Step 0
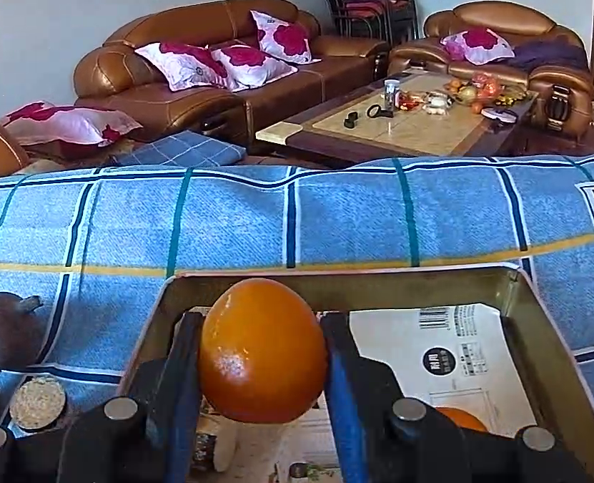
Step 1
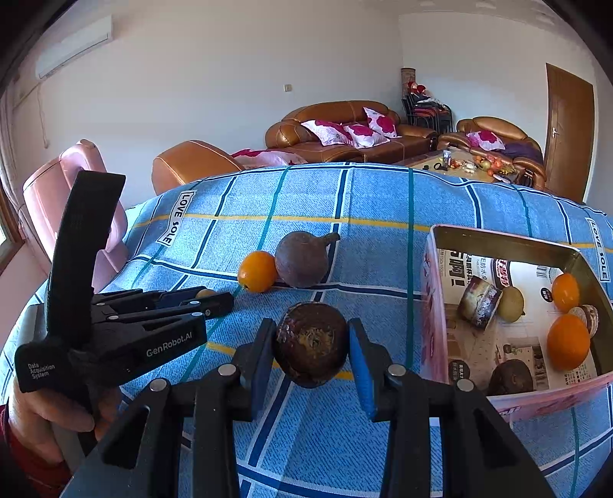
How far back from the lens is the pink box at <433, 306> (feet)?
About 0.4 feet from the camera.
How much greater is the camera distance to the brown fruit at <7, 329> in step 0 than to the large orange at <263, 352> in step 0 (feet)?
The brown fruit at <7, 329> in step 0 is 0.4 feet farther back.
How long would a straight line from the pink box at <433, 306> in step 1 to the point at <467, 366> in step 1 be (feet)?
Straight line: 0.2 feet.
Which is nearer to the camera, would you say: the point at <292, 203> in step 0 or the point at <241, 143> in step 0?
Looks like the point at <292, 203> in step 0.
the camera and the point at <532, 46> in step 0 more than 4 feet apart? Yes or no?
yes
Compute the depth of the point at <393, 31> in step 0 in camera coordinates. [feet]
Its depth is about 11.0 feet.
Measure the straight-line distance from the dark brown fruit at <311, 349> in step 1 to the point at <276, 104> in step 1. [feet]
About 8.7 feet, straight-line.
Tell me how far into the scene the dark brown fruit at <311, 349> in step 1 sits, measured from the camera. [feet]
0.3 feet, roughly.
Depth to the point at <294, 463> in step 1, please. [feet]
0.3 feet from the camera.
